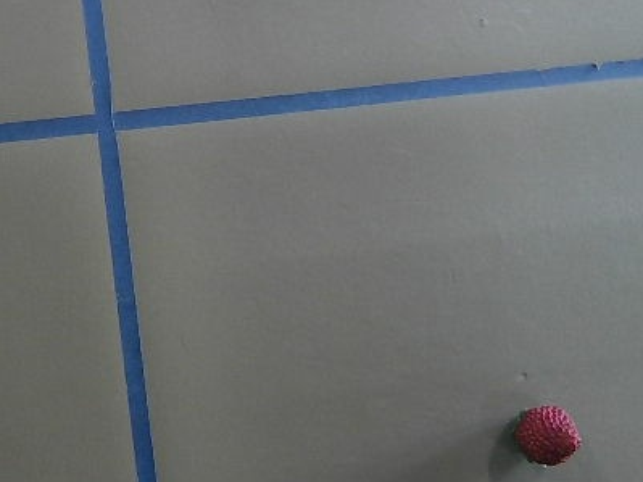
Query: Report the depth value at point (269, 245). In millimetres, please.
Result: 390 millimetres
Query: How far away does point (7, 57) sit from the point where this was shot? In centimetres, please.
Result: 37 centimetres
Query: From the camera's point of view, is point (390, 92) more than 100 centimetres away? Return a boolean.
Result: false
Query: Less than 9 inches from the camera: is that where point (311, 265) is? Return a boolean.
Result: false
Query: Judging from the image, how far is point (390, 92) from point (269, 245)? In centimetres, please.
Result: 10 centimetres
